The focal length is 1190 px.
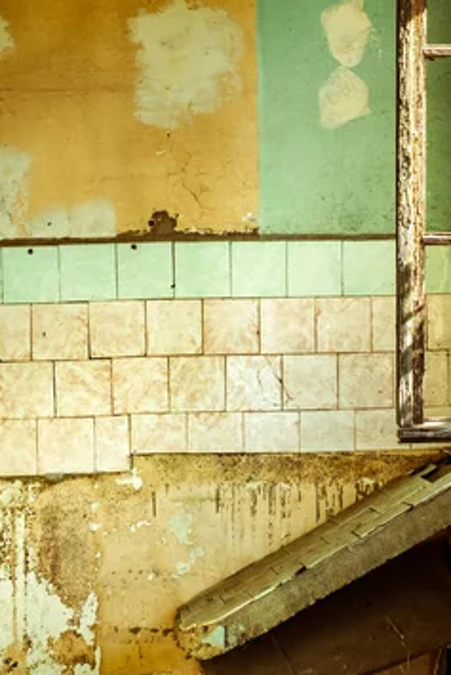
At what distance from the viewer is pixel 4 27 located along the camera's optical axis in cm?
397

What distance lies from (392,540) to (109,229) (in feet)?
4.60

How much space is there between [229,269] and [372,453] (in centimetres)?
82

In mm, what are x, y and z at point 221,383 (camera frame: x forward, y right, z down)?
(4107, -14, 158)

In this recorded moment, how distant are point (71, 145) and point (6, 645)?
174 cm

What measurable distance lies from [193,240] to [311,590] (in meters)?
1.25

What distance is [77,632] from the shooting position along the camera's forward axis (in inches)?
162

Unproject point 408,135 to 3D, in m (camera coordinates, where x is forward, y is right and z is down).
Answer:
(3.22, 0.49, -0.54)

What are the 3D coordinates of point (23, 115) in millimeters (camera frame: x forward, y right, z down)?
(4001, -686, -758)

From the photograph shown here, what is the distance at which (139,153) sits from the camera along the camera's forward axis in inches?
160

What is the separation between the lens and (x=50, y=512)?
409cm

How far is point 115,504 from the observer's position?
4.11 metres

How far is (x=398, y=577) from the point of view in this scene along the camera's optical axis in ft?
13.0

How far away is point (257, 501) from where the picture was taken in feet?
13.6

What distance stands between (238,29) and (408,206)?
3.84 ft

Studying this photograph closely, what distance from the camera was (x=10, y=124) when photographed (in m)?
3.99

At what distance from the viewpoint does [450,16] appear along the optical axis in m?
4.17

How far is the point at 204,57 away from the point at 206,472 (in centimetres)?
143
